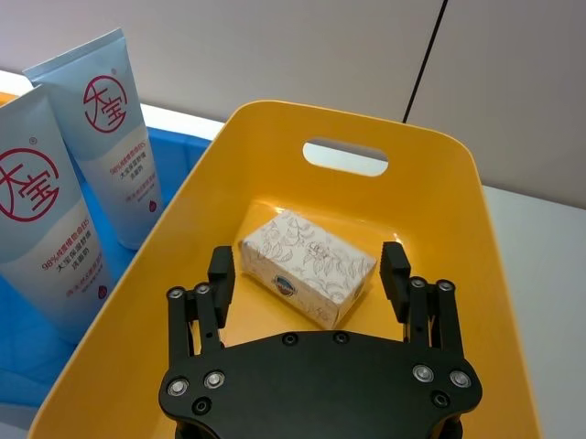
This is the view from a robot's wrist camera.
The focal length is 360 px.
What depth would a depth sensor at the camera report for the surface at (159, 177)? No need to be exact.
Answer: 0.40 meters
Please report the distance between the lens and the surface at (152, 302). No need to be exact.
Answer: 0.21 meters
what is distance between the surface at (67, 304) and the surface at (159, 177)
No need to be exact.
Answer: 0.19 meters
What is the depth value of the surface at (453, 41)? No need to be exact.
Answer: 0.32 meters
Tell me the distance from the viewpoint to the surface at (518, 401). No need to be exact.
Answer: 0.16 meters
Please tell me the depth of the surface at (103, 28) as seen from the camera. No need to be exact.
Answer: 0.43 meters
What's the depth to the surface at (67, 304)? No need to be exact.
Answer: 0.24 meters
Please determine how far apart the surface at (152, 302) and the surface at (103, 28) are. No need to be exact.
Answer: 0.39 meters
